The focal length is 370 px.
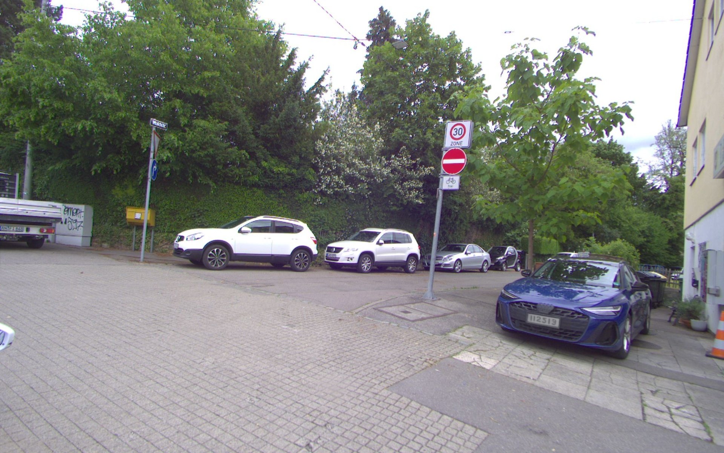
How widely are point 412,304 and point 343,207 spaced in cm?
810

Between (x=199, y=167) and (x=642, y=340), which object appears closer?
(x=642, y=340)

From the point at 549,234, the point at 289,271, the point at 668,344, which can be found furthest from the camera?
the point at 289,271

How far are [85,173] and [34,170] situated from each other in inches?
91.0

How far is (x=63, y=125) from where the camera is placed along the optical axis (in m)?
10.9

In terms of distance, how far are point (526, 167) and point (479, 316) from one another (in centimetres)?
387

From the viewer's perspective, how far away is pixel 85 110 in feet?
37.3

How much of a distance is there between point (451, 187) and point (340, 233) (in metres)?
7.67

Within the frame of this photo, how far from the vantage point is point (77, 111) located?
36.4 feet

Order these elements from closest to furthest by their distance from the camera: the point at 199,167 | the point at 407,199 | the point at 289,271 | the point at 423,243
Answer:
the point at 289,271, the point at 199,167, the point at 407,199, the point at 423,243

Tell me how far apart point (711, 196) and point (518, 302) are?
7063 millimetres

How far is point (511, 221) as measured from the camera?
8.89 m

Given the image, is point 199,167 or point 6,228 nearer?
point 6,228

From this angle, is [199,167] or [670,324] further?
[199,167]

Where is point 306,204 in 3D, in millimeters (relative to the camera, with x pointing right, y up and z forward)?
(-2238, 1212, 14475)

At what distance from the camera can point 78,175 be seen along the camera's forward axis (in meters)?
13.4

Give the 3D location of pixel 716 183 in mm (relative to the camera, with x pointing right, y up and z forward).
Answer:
(8086, 1175, 8521)

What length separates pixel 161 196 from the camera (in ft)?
43.7

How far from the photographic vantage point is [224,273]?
9.79 metres

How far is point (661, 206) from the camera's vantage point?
43.7 m

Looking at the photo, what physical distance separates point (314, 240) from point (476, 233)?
14.0 metres

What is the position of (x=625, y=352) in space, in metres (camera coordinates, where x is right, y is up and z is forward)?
(3.76, -1.59, 5.33)

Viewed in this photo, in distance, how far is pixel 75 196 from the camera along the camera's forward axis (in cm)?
1348
